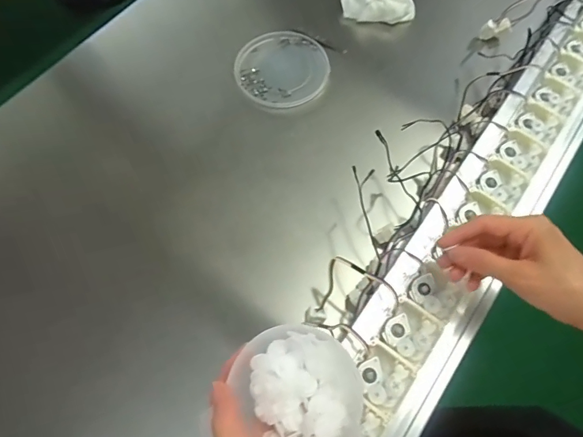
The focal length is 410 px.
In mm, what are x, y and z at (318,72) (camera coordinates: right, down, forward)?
(47, -256, 716)

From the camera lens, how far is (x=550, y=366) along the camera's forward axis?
0.508 m

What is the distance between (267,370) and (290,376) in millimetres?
18

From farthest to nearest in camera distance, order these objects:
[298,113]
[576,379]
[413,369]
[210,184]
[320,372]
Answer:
[210,184] → [298,113] → [576,379] → [413,369] → [320,372]

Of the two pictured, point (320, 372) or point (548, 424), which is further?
point (548, 424)

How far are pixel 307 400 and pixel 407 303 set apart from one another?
0.494ft

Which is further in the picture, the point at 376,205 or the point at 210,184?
the point at 210,184

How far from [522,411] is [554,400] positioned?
0.042 metres

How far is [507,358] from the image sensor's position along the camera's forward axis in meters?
0.539

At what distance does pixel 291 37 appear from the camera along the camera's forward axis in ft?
2.472

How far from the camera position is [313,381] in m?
0.308

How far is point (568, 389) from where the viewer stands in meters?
0.493

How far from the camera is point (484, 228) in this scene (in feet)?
1.120

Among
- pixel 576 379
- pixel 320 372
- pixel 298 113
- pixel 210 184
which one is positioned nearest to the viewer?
pixel 320 372

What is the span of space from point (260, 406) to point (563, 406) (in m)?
0.426

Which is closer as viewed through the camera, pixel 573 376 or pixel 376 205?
pixel 573 376

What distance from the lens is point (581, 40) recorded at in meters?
0.527

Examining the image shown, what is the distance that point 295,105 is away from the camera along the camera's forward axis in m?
0.696

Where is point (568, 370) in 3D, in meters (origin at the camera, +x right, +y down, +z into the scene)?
(0.352, 0.194, 0.493)

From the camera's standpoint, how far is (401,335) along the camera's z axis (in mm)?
389

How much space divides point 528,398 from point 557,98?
0.391 meters

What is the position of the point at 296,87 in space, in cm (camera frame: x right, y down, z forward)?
(1.0, -22.4, 70.1)

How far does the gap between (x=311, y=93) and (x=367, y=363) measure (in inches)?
18.82
